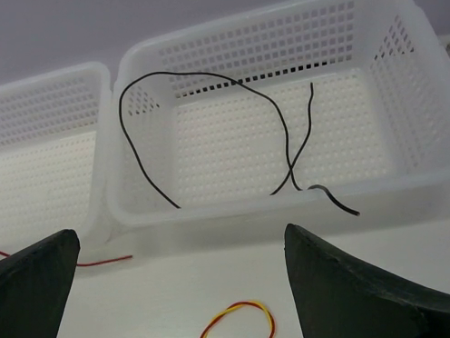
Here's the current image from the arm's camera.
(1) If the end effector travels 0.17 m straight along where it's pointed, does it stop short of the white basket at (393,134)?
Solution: yes
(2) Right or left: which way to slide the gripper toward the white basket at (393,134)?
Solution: right
